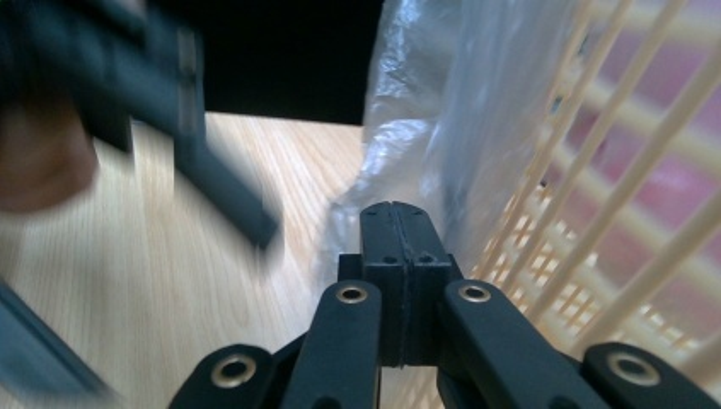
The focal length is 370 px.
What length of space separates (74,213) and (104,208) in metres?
0.017

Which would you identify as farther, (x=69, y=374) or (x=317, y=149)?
(x=317, y=149)

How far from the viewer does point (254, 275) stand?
0.789 ft

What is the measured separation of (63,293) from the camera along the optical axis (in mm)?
190

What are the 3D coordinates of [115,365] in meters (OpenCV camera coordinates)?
(-0.115, 0.076, 0.171)

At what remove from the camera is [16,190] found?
0.136 m

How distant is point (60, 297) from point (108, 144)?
12.3cm

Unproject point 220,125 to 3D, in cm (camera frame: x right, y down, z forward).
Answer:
(-14.3, -8.1, 37.7)

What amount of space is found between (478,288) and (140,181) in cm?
27.8

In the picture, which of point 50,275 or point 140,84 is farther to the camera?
point 50,275

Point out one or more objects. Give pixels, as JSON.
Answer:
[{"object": "basket wall", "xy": [595, 171]}, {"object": "film", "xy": [442, 109]}]

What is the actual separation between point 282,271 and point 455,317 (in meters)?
0.199

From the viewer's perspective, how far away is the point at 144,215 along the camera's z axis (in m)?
0.250

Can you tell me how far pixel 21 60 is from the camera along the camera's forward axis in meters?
0.099

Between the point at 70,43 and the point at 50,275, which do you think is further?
the point at 50,275

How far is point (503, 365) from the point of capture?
54 mm

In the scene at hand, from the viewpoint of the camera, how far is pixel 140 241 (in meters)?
0.232

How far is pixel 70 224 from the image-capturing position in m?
0.225
